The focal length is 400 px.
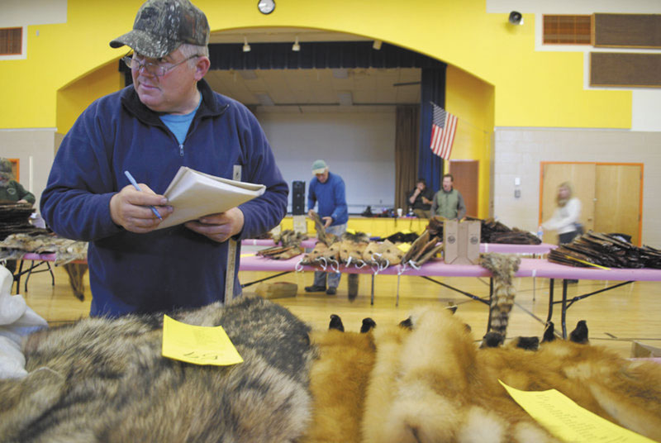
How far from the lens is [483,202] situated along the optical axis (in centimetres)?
886

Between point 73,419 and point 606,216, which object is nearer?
point 73,419

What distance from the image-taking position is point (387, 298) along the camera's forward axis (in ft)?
16.3

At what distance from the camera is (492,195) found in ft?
26.6

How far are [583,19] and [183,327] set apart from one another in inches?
375

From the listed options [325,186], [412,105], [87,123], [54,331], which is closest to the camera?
[54,331]

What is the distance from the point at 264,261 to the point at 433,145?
601 cm

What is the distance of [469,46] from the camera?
7855 mm

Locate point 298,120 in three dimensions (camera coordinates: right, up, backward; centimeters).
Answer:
(-129, 411, -1614)

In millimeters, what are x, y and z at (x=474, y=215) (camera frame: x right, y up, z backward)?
(3451, 148, -9508)

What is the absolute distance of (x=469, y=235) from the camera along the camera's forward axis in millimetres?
3309

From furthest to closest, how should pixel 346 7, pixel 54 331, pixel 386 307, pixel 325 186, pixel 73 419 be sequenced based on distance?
pixel 346 7 → pixel 325 186 → pixel 386 307 → pixel 54 331 → pixel 73 419

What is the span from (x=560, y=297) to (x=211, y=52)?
8.85 meters

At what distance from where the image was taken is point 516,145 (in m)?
7.88

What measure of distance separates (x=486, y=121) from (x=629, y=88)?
2.57m

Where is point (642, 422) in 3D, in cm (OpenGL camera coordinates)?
(50, -32, -64)

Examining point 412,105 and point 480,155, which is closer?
point 480,155

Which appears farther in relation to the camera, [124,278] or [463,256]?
[463,256]

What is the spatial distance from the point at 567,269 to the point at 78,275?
5004mm

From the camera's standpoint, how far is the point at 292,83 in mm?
12453

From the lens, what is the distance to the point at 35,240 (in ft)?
12.4

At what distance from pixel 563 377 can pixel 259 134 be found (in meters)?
1.02

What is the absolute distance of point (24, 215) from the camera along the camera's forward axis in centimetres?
408
